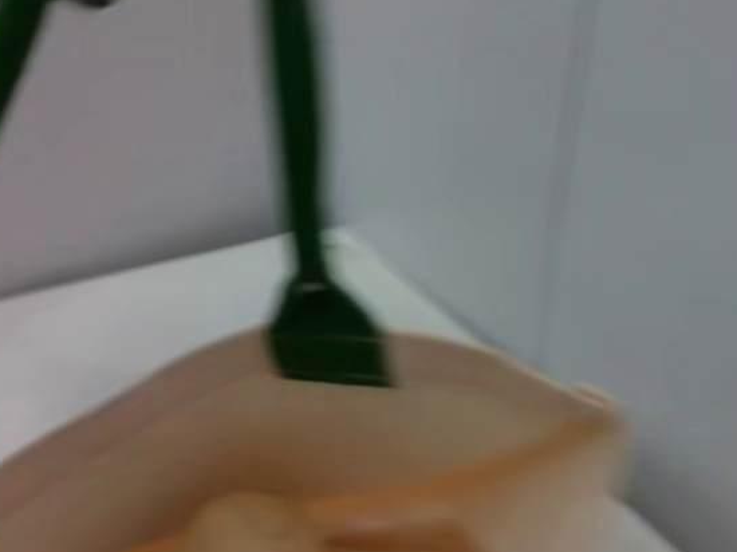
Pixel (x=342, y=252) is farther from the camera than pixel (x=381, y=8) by 11.2 centimetres.
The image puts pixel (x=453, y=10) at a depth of 55.8 centimetres.
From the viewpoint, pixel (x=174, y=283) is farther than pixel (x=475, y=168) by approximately 11.8 centimetres.
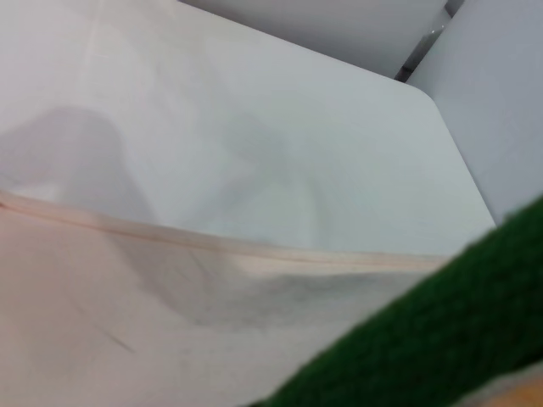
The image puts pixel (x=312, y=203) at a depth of 40.0 centimetres.
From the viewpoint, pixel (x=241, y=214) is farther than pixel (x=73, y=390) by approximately 12.3 centimetres.
